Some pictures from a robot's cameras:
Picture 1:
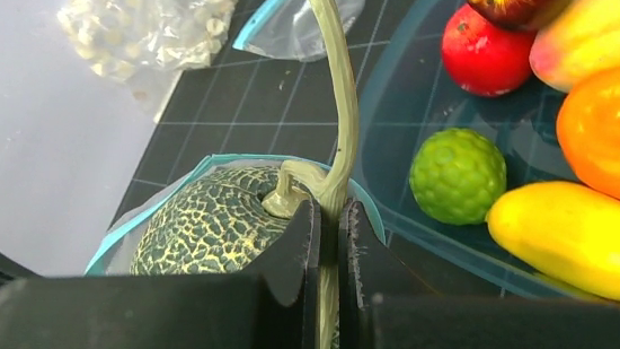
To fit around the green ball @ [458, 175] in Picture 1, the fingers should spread 67 mm.
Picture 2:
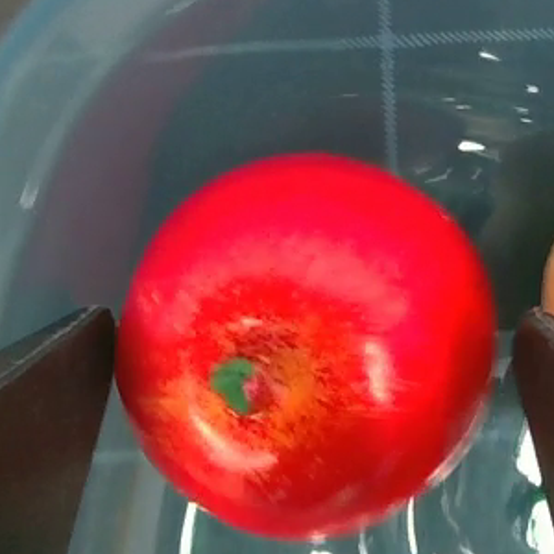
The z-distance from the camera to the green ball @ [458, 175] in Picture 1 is 312 mm.
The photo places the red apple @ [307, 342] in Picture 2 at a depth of 125 mm.
